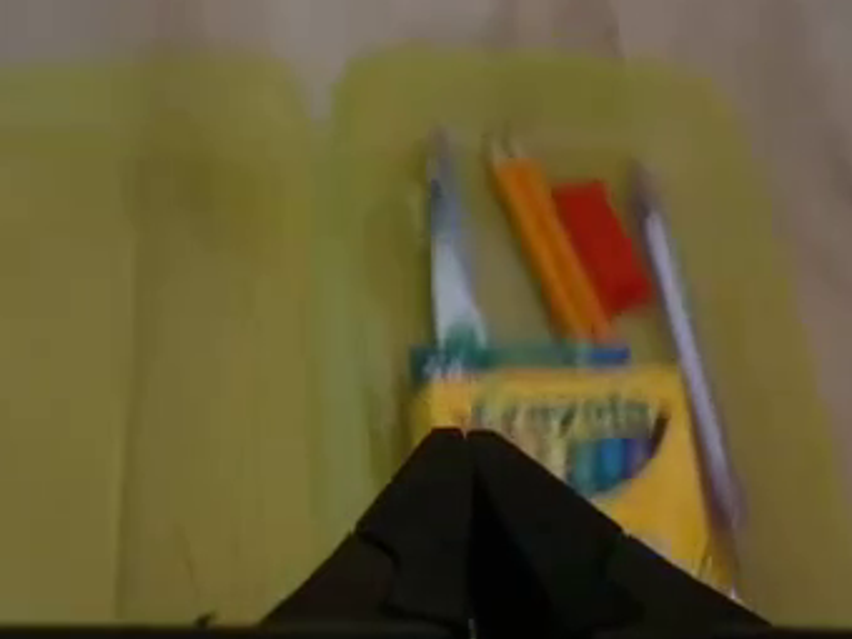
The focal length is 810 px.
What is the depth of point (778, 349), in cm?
28.3
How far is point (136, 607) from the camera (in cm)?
21.3
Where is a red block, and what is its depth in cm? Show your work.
Pixel: (602, 246)
Edge pixels: (573, 183), (635, 306)
Size in pixels = sqrt((635 - 573)^2 + (306 - 183)^2) = 138 px
True size: about 4.9 cm
Depth = focal length * true size / size in pixels = 810 * 4.9 / 138 = 28.8 cm
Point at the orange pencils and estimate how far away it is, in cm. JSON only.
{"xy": [537, 236], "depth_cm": 27.4}
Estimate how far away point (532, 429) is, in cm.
20.6
